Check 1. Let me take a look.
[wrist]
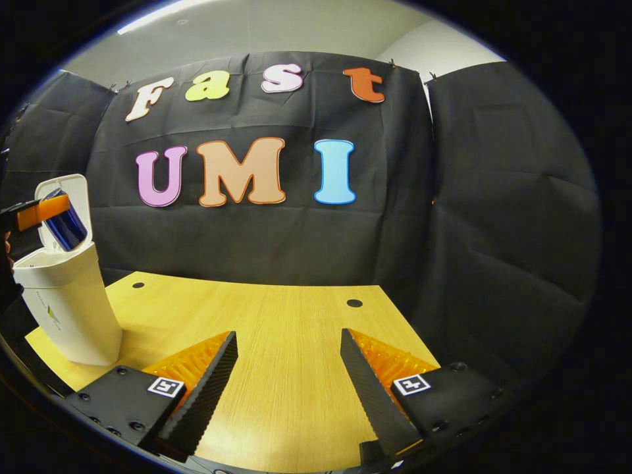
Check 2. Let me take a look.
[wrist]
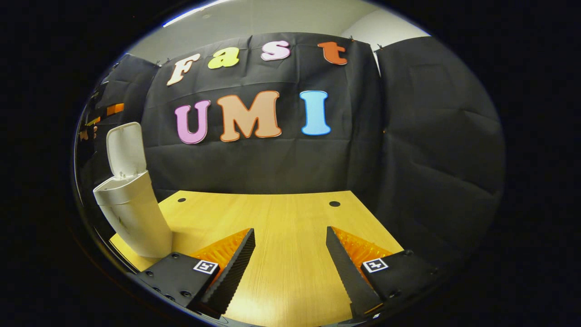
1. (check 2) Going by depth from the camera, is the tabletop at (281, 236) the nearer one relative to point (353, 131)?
Yep
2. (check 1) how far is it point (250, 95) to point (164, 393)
109.3 cm
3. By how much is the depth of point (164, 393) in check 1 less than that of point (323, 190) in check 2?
81.0 cm
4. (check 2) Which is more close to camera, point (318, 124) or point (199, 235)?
Point (199, 235)
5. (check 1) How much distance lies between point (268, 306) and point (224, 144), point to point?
72.9 cm
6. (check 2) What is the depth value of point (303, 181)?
84.3 cm
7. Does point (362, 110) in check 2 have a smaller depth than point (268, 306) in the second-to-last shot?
Nope
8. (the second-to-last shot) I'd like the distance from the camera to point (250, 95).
75.4 cm
